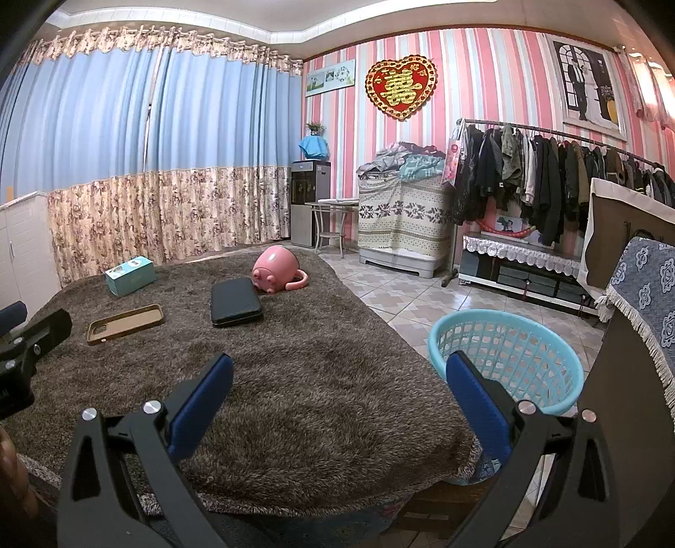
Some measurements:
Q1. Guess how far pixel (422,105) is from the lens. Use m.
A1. It's roughly 2.06 m from the lens.

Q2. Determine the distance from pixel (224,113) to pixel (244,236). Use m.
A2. Just about 1.45 m.

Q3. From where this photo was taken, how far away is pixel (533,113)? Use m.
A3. Approximately 1.44 m.

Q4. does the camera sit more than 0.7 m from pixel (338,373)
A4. no

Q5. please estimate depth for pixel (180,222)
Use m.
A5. Depth: 2.20 m.

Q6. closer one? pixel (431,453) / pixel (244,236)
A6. It's pixel (431,453).

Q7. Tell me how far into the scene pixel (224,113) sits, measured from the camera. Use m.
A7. Depth: 2.18 m.

